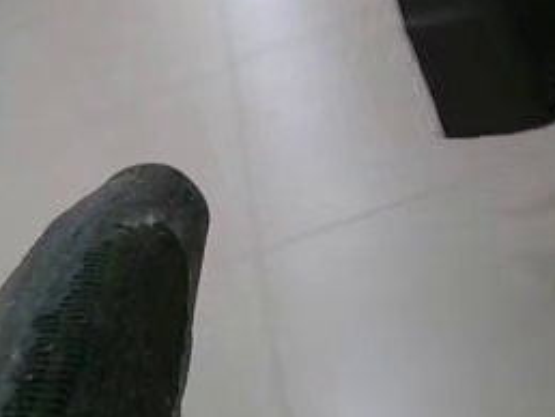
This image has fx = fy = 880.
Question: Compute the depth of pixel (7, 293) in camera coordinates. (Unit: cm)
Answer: approximately 7.7 cm

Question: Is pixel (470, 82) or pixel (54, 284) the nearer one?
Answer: pixel (54, 284)

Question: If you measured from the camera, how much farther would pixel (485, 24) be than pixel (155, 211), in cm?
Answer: approximately 71.8 cm

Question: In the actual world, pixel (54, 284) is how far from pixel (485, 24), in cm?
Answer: approximately 78.5 cm

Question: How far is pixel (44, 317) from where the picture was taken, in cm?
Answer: approximately 7.2 cm

